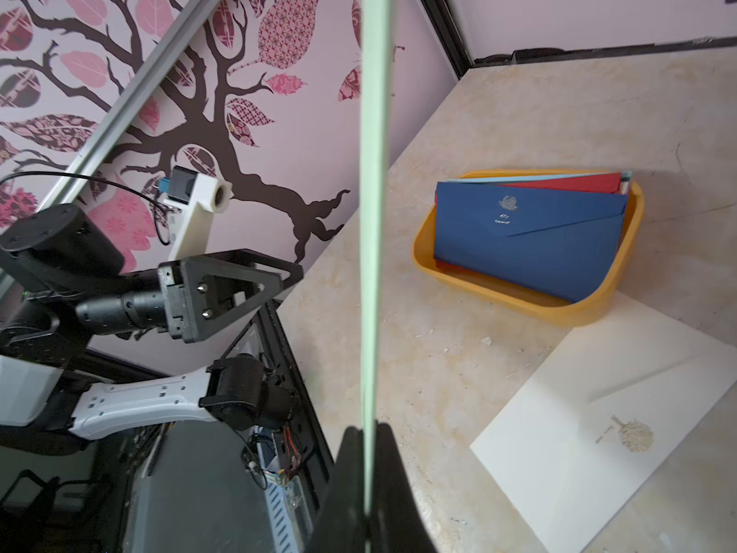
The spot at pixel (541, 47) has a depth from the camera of 0.588 metres.
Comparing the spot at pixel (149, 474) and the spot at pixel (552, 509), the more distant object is the spot at pixel (149, 474).
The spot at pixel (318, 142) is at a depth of 0.694 metres.
